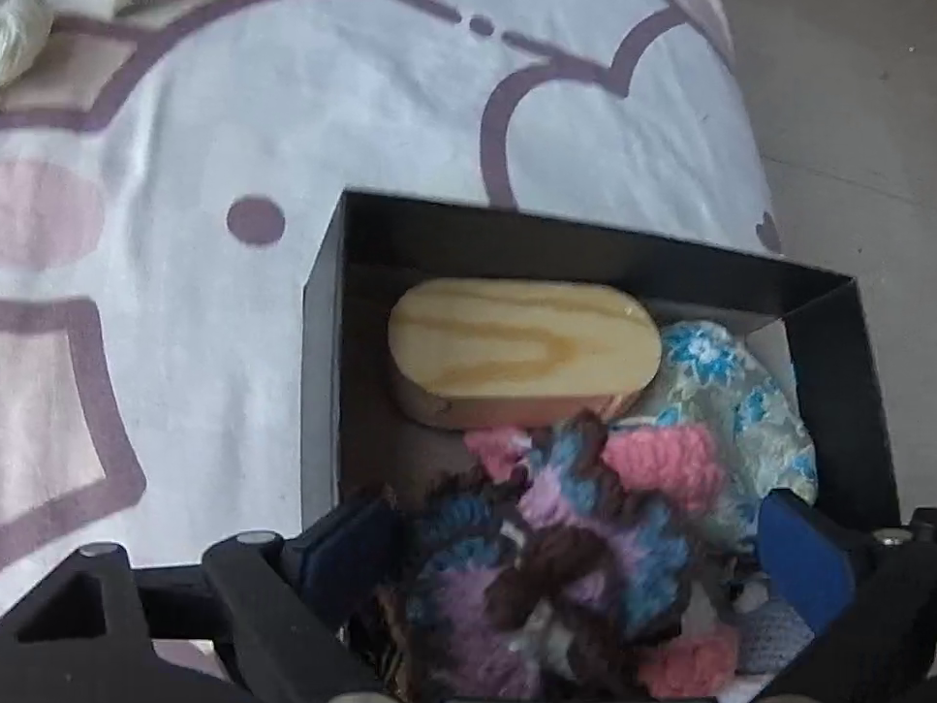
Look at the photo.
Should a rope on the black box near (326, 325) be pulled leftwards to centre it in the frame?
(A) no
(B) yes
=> (A)
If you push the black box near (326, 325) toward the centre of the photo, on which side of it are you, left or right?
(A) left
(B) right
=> (A)
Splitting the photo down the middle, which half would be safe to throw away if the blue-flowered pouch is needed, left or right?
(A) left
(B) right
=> (A)
